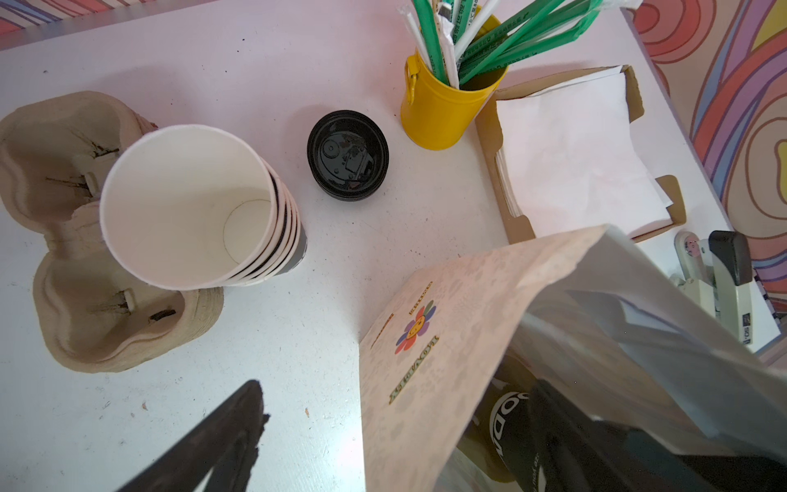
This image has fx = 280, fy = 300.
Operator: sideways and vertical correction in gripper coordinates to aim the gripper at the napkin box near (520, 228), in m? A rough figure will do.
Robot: right 0.15 / down 0.05
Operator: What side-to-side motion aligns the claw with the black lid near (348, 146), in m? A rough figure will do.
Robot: left 0.05
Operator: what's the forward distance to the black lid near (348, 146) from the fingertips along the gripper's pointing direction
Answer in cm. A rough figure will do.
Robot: 28
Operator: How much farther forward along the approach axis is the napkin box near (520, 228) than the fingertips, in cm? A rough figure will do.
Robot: 25
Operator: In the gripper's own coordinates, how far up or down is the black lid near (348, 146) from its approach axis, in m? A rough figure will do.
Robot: up 0.04
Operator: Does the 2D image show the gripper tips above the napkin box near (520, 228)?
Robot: no
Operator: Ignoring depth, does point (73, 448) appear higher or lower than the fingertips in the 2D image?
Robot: lower
